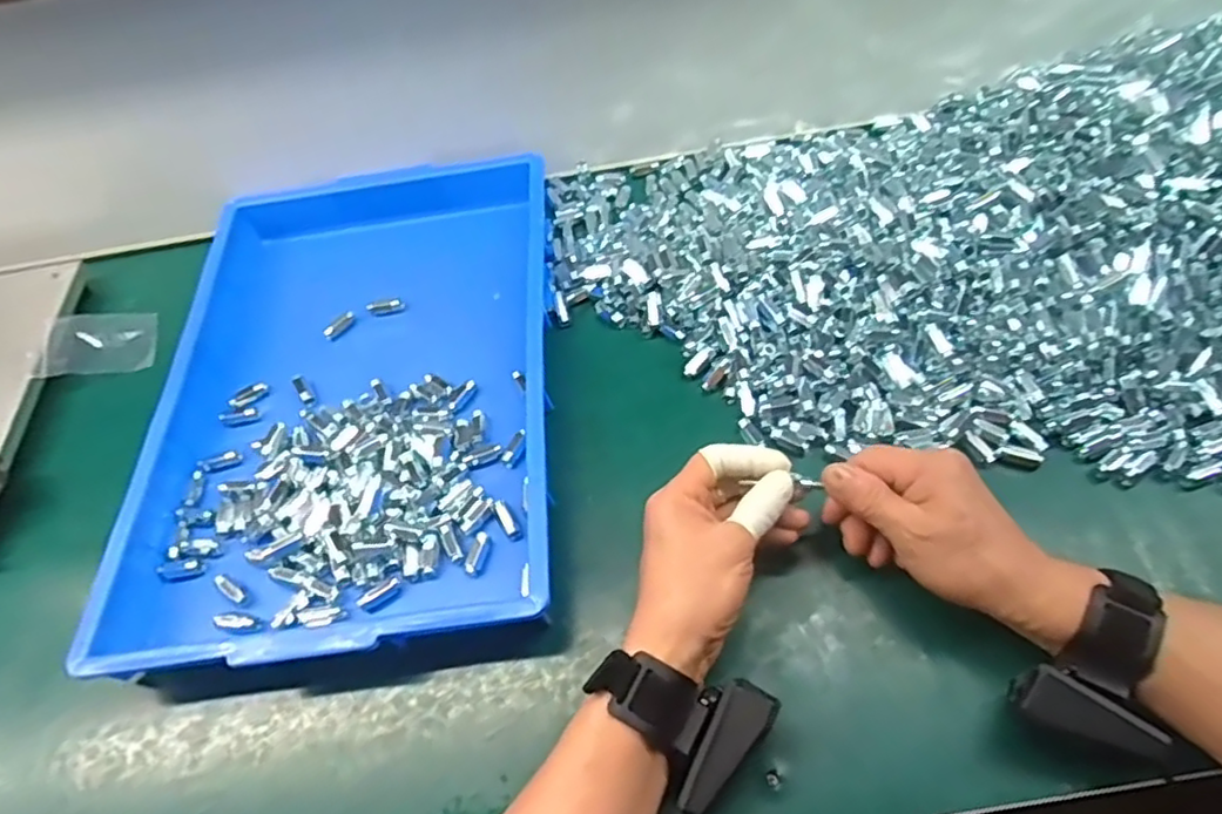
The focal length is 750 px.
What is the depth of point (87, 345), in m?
0.633
